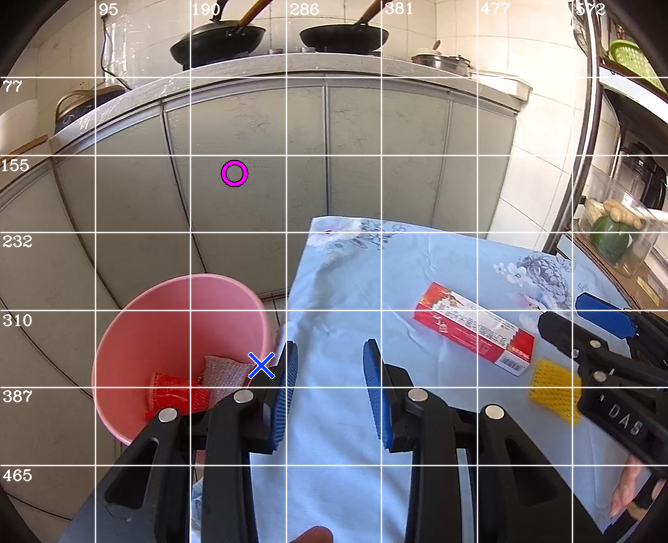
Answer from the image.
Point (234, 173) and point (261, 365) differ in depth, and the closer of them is point (261, 365).
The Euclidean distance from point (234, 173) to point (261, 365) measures 0.54 m.
